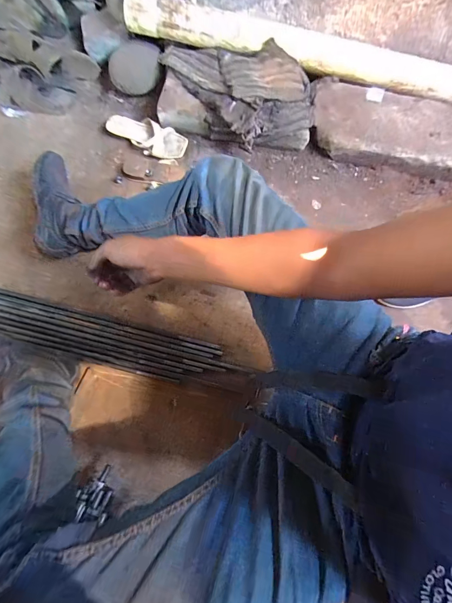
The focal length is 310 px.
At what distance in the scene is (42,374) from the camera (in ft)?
1.855

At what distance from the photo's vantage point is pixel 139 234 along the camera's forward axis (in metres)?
0.652

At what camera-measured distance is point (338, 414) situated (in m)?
0.365

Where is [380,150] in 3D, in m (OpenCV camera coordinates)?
(0.401, -0.391, 0.817)

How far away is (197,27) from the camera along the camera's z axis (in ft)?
2.768

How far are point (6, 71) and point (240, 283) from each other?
108.1cm

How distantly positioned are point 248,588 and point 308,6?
4.103 ft

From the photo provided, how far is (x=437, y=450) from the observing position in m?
0.233

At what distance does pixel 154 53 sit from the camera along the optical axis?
0.923 meters

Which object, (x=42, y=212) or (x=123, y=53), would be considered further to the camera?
(x=123, y=53)

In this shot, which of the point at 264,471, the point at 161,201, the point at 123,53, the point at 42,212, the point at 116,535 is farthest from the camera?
the point at 123,53

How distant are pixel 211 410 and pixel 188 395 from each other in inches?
2.33

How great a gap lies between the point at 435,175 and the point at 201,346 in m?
0.756

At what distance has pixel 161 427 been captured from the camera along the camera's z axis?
68.8 cm

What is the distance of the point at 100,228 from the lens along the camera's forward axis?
2.273 feet

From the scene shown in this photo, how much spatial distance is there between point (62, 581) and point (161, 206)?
0.534 meters

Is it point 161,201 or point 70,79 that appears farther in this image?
point 70,79

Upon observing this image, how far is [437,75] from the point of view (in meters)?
0.822

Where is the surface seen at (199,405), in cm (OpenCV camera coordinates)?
(-5.9, 23.0, 69.5)

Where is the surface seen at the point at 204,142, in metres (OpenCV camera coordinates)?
(-0.061, -0.454, 0.897)

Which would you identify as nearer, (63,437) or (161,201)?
(63,437)

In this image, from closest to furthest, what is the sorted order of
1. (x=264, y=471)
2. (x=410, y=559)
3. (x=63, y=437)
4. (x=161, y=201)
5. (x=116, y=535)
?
(x=410, y=559), (x=116, y=535), (x=264, y=471), (x=63, y=437), (x=161, y=201)

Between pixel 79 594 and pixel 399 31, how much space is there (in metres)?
1.285
